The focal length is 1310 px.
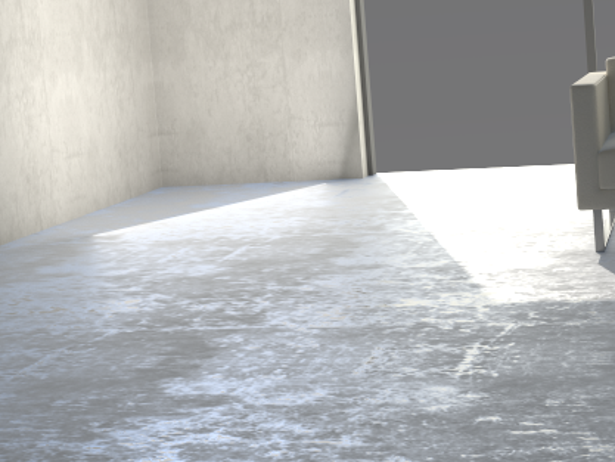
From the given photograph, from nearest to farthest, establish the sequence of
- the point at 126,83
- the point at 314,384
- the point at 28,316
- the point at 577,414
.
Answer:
the point at 577,414, the point at 314,384, the point at 28,316, the point at 126,83

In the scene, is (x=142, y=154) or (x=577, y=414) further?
(x=142, y=154)

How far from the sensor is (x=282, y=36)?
7.23 m

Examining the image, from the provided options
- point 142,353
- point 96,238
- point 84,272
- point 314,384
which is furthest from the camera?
point 96,238

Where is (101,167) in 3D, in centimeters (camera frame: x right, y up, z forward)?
(-107, 33, 685)

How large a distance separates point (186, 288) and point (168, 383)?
121cm

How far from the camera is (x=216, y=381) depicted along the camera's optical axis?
334 centimetres

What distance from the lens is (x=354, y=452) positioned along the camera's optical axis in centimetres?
272

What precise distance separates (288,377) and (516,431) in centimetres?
75

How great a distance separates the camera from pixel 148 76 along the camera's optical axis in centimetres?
744

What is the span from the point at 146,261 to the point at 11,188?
3.71 ft

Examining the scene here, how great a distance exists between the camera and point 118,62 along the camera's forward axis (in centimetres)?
707

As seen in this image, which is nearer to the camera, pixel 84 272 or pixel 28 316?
pixel 28 316

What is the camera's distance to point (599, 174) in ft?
14.8

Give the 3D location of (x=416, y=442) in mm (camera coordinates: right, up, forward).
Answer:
(227, -433, 2744)

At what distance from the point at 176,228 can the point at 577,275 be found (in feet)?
7.50

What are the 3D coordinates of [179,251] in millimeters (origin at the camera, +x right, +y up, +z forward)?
(-515, -80, 5330)

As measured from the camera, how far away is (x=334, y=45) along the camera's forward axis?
7.15 meters

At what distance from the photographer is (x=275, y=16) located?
284 inches

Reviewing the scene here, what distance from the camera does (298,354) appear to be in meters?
3.53

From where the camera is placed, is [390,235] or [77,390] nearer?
[77,390]

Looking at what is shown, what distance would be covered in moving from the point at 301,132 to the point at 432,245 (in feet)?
8.01

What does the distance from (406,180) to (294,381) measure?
12.4 ft
